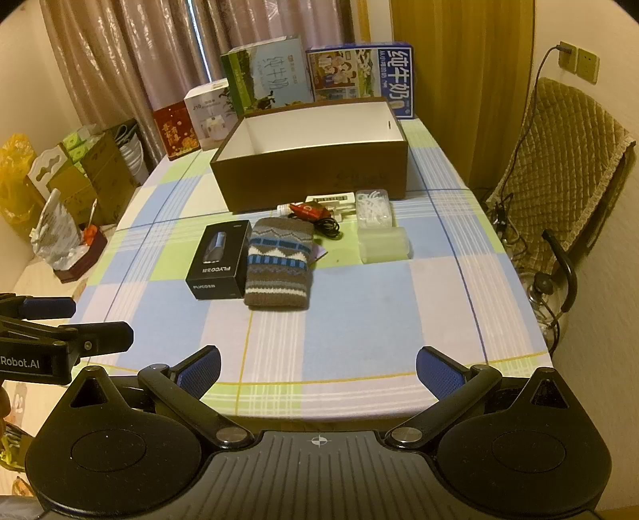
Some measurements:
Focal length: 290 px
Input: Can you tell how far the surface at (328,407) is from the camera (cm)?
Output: 31.4 centimeters or so.
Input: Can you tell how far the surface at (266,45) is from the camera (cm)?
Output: 56.1 centimeters or so.
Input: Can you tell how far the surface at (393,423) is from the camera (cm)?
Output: 30.4 centimeters or so.
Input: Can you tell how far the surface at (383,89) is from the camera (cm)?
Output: 68.5 centimeters or so.
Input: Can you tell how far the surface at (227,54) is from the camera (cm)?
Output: 56.7 centimeters or so.
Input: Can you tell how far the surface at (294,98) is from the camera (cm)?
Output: 68.8 centimeters or so.
